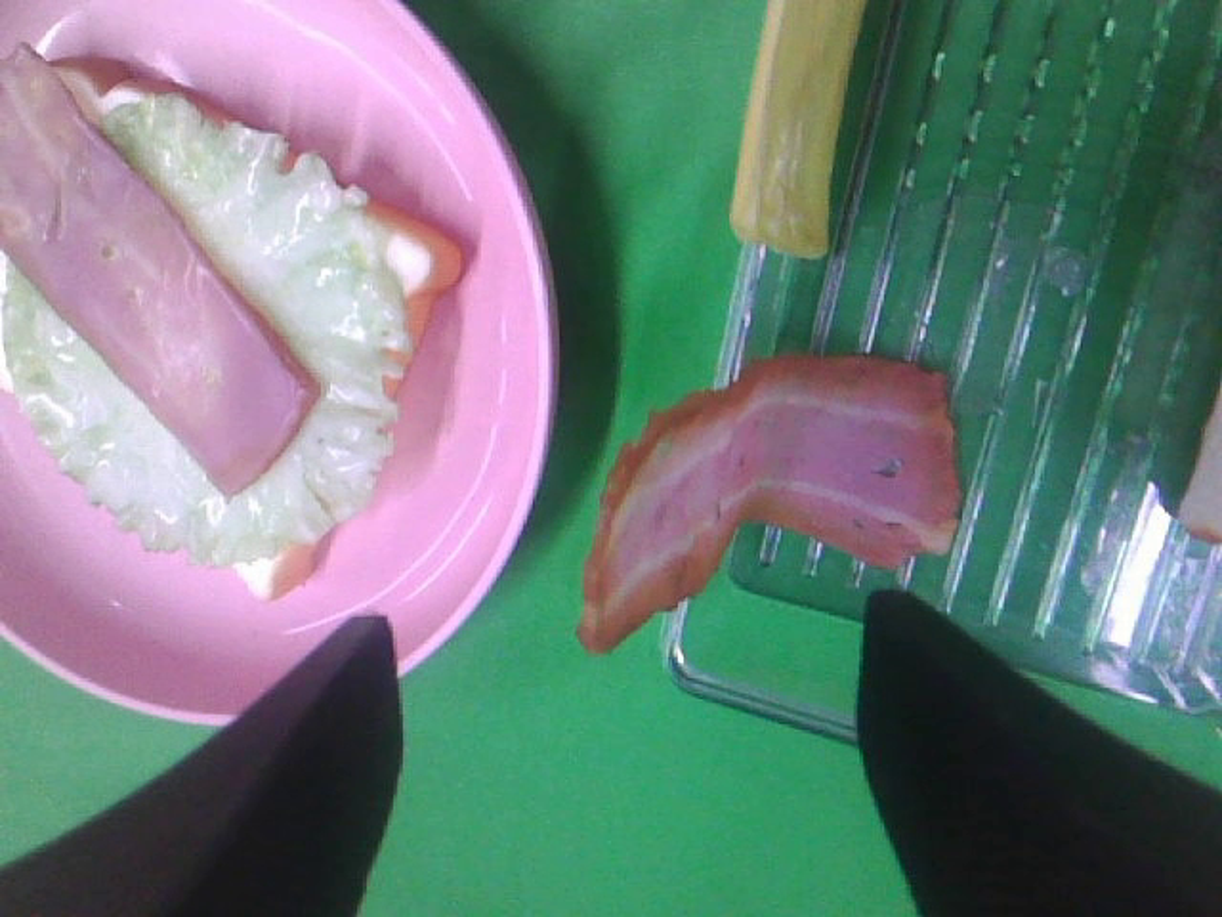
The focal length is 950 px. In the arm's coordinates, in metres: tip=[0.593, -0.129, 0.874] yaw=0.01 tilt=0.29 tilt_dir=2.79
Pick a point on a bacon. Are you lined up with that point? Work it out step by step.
Bacon: pixel (90, 234)
Where the gripper would land: (694, 508)
Offset right in the picture: about -0.164 m
Offset up in the picture: about 0.043 m
Picture right, in the arm's axes = (cos(yaw), sin(yaw)) = (cos(0.01), sin(0.01)) = (1.000, 0.010)
Picture up, in the arm's axes = (-sin(yaw), cos(yaw)) = (-0.010, 1.000)
Move = offset right * picture right + offset up * picture up = -0.164 * (1.000, 0.010) + 0.043 * (-0.010, 1.000) = (-0.164, 0.041) m
Goal = tip + move = (0.593, -0.129) + (-0.164, 0.041) = (0.429, -0.088) m
Distance to move = sqrt((-0.164)^2 + 0.041^2) = 0.169 m
Lined up (within 0.02 m)? 0.169 >= 0.02, so no
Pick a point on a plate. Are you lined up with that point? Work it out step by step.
Plate: pixel (163, 635)
Where the gripper would land: (694, 508)
Offset right in the picture: about -0.162 m
Offset up in the picture: about -0.071 m
Picture right, in the arm's axes = (cos(yaw), sin(yaw)) = (cos(0.01), sin(0.01)) = (1.000, 0.010)
Picture up, in the arm's axes = (-sin(yaw), cos(yaw)) = (-0.010, 1.000)
Move = offset right * picture right + offset up * picture up = -0.162 * (1.000, 0.010) + (-0.071) * (-0.010, 1.000) = (-0.161, -0.073) m
Goal = tip + move = (0.593, -0.129) + (-0.161, -0.073) = (0.432, -0.202) m
Distance to move = sqrt((-0.161)^2 + (-0.073)^2) = 0.177 m
Lined up (within 0.02 m)? 0.177 >= 0.02, so no
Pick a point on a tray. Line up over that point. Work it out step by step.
Tray: pixel (1028, 199)
Where the gripper would land: (694, 508)
Offset right in the picture: about 0.063 m
Offset up in the picture: about 0.054 m
Picture right, in the arm's axes = (cos(yaw), sin(yaw)) = (cos(0.01), sin(0.01)) = (1.000, 0.010)
Picture up, in the arm's axes = (-sin(yaw), cos(yaw)) = (-0.010, 1.000)
Move = offset right * picture right + offset up * picture up = 0.063 * (1.000, 0.010) + 0.054 * (-0.010, 1.000) = (0.062, 0.055) m
Goal = tip + move = (0.593, -0.129) + (0.062, 0.055) = (0.655, -0.074) m
Distance to move = sqrt(0.062^2 + 0.055^2) = 0.083 m
Lined up already (within 0.02 m)? 0.083 >= 0.02, so no
